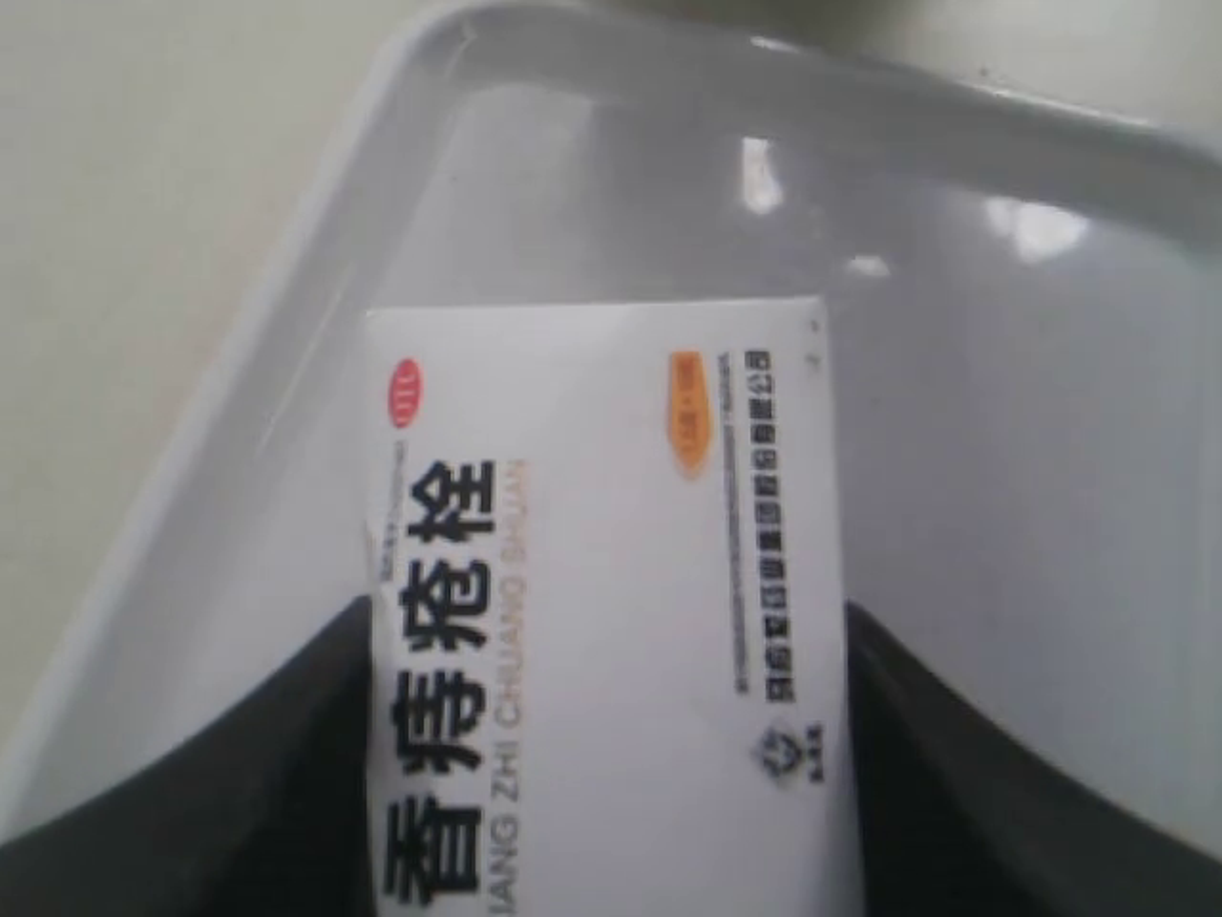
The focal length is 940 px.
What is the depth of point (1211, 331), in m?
0.176
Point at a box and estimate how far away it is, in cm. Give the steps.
Location: (608, 734)
Opposite edges: (377, 616), (841, 607)
Apparent span = sqrt((841 - 377)^2 + (616 - 607)^2) = 464 px
Real span: about 4.7 cm
Distance from the camera = focal length * real span / apparent span = 940 * 4.7 / 464 = 9.5 cm
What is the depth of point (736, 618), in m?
0.095
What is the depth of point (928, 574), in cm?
16.3
